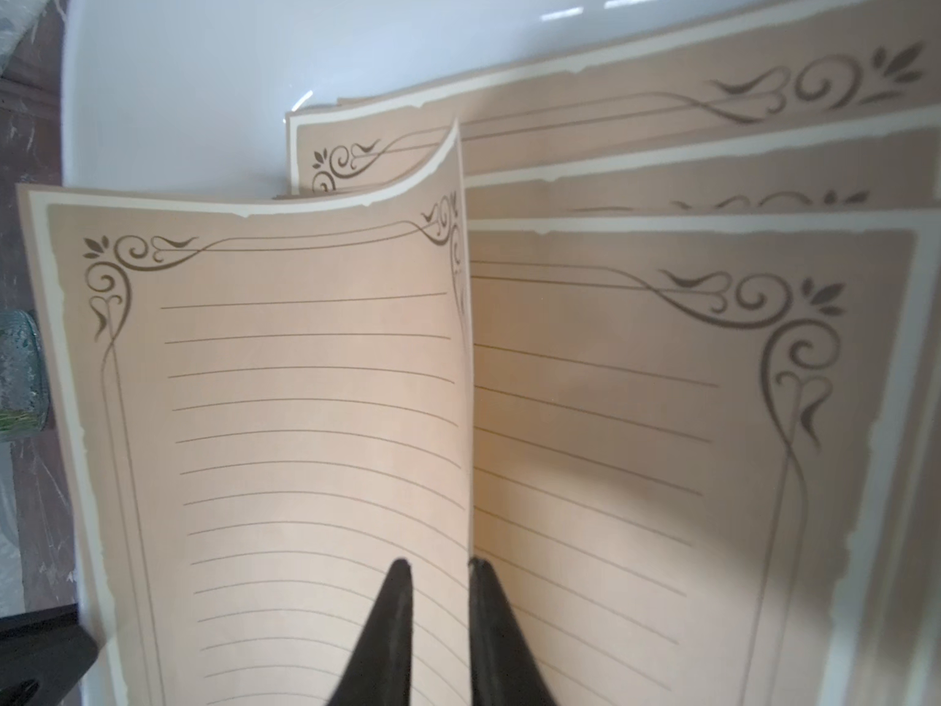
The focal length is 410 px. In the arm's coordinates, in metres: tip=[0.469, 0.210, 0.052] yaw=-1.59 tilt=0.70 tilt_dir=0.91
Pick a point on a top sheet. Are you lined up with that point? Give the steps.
Top sheet: pixel (307, 448)
Where the gripper would land if lowered vertically: (514, 507)
Offset right in the picture ≈ -0.082 m
Offset up in the picture ≈ 0.005 m
Picture right, in the arm's axes = (cos(yaw), sin(yaw)) = (cos(-1.59), sin(-1.59)) = (-0.019, -1.000)
Picture up, in the arm's axes = (-sin(yaw), cos(yaw)) = (1.000, -0.019)
Move = offset right × picture right + offset up × picture up = -0.082 × (-0.019, -1.000) + 0.005 × (1.000, -0.019) = (0.007, 0.082) m
New position = tip + move = (0.469, 0.210) + (0.007, 0.082) = (0.476, 0.292) m
Length of the move = √(0.007² + 0.082²) = 0.082 m
Lined up (within 0.02 m)? 0.082 ≥ 0.02, so no
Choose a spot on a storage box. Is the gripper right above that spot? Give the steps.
Storage box: pixel (244, 40)
Where the gripper would land if lowered vertically: (514, 507)
Offset right in the picture ≈ -0.075 m
Offset up in the picture ≈ 0.134 m
Picture right, in the arm's axes = (cos(yaw), sin(yaw)) = (cos(-1.59), sin(-1.59)) = (-0.019, -1.000)
Picture up, in the arm's axes = (-sin(yaw), cos(yaw)) = (1.000, -0.019)
Move = offset right × picture right + offset up × picture up = -0.075 × (-0.019, -1.000) + 0.134 × (1.000, -0.019) = (0.135, 0.072) m
New position = tip + move = (0.469, 0.210) + (0.135, 0.072) = (0.604, 0.282) m
Length of the move = √(0.135² + 0.072²) = 0.153 m
Lined up (within 0.02 m)? 0.153 ≥ 0.02, so no
